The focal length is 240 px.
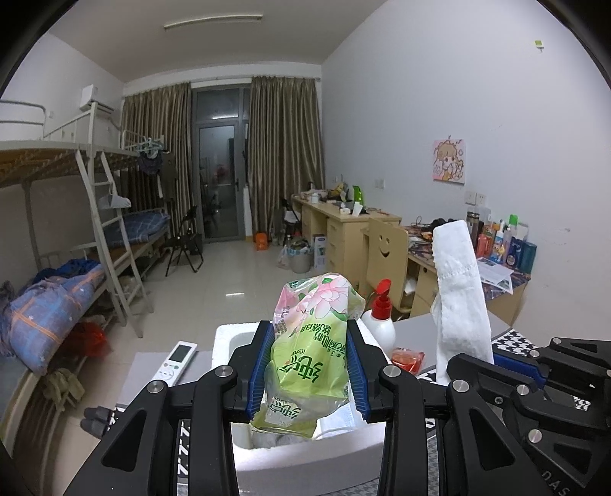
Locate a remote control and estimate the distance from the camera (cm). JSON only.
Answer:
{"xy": [178, 363], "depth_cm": 36.8}

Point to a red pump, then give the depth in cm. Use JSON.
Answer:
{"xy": [380, 317], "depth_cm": 30.3}

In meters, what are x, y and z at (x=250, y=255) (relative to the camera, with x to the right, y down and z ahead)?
(-0.768, -0.140, 3.133)

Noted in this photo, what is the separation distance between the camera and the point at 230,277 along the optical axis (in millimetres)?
2485

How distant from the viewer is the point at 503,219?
95.1cm

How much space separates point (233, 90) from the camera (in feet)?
9.480

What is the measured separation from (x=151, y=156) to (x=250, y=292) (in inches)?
77.14

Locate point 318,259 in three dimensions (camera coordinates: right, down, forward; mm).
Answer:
(127, -73, 2646)

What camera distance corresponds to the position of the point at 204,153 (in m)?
3.178

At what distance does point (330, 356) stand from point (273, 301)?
2004 millimetres

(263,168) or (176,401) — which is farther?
(263,168)

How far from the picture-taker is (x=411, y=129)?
1.544m

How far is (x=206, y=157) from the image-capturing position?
321.0 centimetres

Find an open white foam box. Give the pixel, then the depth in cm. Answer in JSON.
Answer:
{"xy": [306, 462], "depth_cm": 11.8}

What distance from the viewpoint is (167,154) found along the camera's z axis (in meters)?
2.616

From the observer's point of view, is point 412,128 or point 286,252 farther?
point 286,252

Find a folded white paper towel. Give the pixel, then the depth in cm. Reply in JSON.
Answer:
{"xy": [458, 290], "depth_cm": 11.2}

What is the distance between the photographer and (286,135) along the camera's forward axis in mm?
3246

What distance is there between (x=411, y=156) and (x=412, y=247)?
1.019 metres

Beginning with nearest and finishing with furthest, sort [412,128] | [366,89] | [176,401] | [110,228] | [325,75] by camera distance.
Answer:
[176,401] → [412,128] → [366,89] → [110,228] → [325,75]

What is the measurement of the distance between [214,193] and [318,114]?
2128 mm
